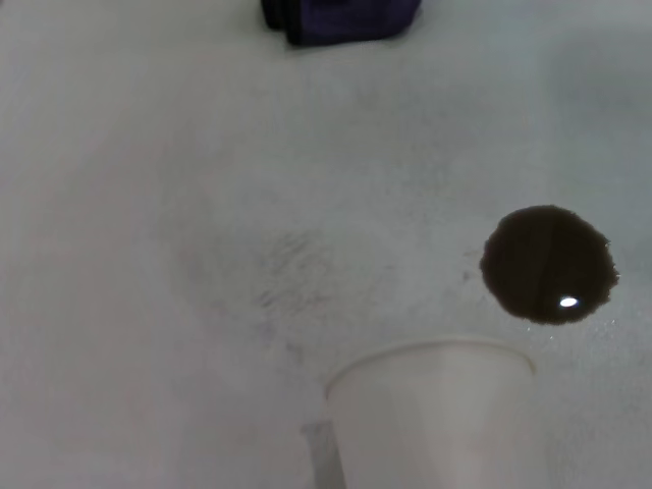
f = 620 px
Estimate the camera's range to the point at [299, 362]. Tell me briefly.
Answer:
Roughly 28.0 centimeters.
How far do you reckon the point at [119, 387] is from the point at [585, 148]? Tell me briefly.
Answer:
Straight line: 26.2 centimeters.
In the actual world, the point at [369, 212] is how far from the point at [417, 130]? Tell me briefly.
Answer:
roughly 6.5 centimeters
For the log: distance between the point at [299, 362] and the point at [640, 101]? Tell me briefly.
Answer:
Approximately 23.6 centimeters.
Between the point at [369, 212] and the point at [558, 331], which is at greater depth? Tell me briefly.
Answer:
Probably the point at [369, 212].
